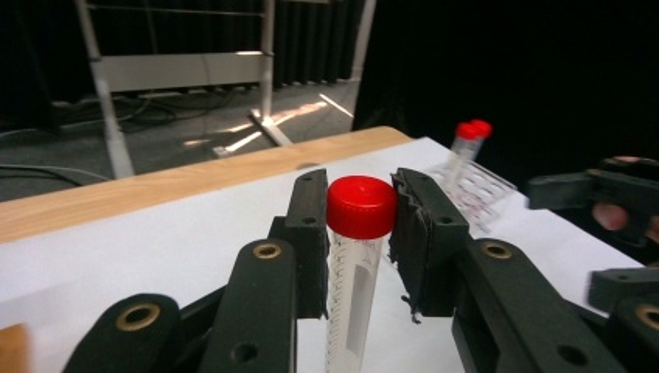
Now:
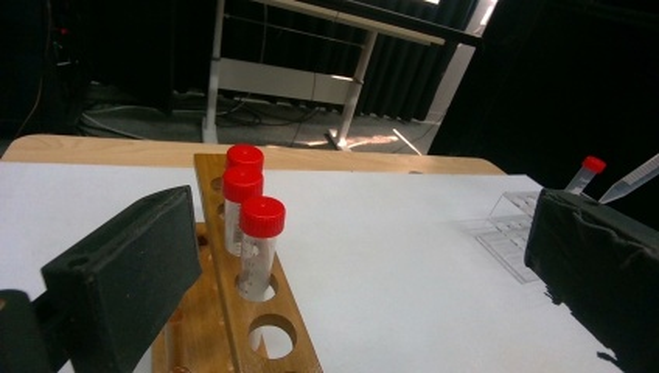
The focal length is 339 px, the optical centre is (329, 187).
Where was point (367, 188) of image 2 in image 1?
[238, 208]
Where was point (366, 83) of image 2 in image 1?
[278, 52]
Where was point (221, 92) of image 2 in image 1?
[118, 94]
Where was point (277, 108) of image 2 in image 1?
[191, 97]
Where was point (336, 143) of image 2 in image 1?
[261, 124]
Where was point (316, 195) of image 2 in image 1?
[169, 237]
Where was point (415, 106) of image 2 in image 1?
[338, 65]
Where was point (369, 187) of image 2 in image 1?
[241, 205]
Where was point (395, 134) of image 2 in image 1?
[323, 99]
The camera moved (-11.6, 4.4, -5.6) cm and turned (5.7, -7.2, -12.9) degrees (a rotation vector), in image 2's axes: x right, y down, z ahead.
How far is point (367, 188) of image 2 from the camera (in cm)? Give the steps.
In image 1: (238, 208)
Lens distortion: small
Corrected for the turn = (238, 208) rotated by (-5.7, 7.2, 12.9) degrees = (275, 225)
Disparity in x = 275 − 367 = -92 px
Pixels from centre = 275 − 329 = -54 px
Depth = (focal length × move right − pixels from centre × move ahead) / disparity = (339 × (-11.6) − (-54) × (-5.6)) / (-92) = (-3932.4 − 302.4) / (-92) = -4234.8 / (-92) = 46.0 cm
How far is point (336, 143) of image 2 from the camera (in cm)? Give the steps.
In image 1: (261, 124)
Lens distortion: small
Corrected for the turn = (261, 124) rotated by (-5.7, 7.2, 12.9) degrees = (316, 150)
Disparity in x = 316 − 336 = -20 px
Pixels from centre = 316 − 329 = -13 px
Depth = (focal length × move right − pixels from centre × move ahead) / disparity = (339 × (-11.6) − (-13) × (-5.6)) / (-20) = (-3932.4 − 72.8) / (-20) = -4005.2 / (-20) = 200.3 cm
